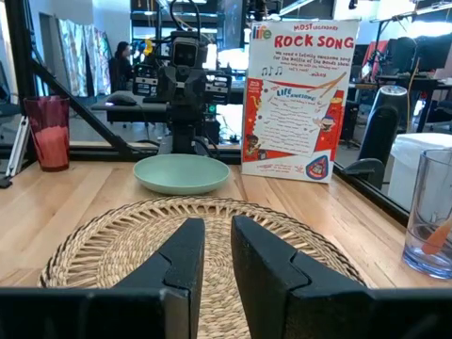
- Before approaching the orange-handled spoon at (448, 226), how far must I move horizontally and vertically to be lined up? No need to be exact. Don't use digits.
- right: eleven inches, then down: five inches
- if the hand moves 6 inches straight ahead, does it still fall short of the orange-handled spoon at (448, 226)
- yes
